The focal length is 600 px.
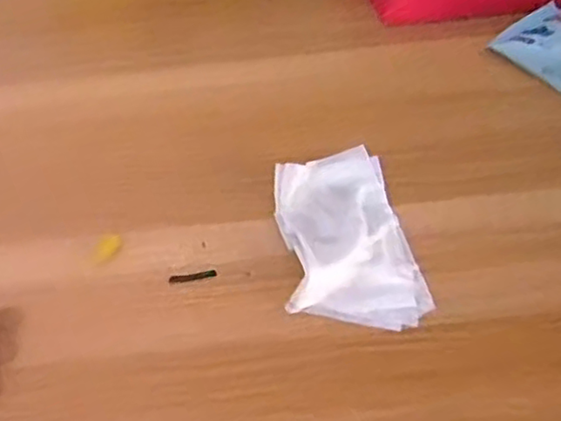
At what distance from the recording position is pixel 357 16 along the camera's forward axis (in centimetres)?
62.0

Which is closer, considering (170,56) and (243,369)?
(243,369)

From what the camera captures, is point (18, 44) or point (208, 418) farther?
point (18, 44)

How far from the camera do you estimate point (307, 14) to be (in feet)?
2.04

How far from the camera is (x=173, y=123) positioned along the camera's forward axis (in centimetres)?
51.5

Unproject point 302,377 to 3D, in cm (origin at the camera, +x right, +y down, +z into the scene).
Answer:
(0.9, 10.7, 41.6)

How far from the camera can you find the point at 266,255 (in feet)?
1.49

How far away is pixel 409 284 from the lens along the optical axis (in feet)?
1.48

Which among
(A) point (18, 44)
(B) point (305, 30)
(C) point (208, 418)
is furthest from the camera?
(B) point (305, 30)

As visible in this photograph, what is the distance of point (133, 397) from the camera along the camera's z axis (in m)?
0.39

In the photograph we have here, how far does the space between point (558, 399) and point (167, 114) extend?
13.24 inches

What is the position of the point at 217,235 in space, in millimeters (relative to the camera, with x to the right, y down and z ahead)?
(-50, 19, 461)

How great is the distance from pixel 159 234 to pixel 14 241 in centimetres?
11.0

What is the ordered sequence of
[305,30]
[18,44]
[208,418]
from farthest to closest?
1. [305,30]
2. [18,44]
3. [208,418]

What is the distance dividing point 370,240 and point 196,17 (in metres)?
0.29

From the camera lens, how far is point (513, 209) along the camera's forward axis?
20.19 inches

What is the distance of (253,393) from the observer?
406 mm

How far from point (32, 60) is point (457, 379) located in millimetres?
437

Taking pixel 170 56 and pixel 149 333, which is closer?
pixel 149 333

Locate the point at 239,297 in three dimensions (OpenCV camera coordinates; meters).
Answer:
(-0.032, 0.060, 0.434)

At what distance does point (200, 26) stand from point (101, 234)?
26.4 cm

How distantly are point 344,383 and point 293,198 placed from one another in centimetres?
13.1

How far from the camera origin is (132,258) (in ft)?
1.42
